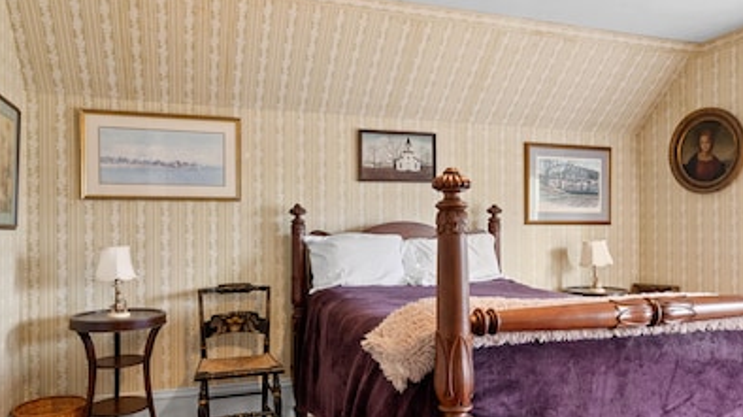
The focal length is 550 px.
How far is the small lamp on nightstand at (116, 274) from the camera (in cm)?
293.0
